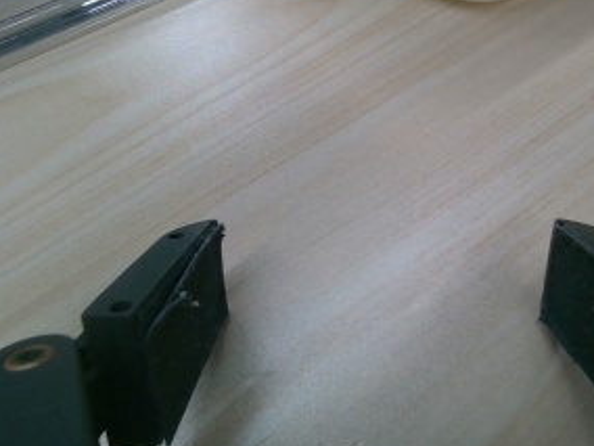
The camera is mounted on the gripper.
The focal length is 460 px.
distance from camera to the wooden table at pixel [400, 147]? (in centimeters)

~12.5 cm.

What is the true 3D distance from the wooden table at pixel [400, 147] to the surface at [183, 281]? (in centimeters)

~7.4 cm.

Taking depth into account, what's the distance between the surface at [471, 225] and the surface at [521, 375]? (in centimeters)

~3.8 cm.

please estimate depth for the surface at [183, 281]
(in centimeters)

~7.8 cm.

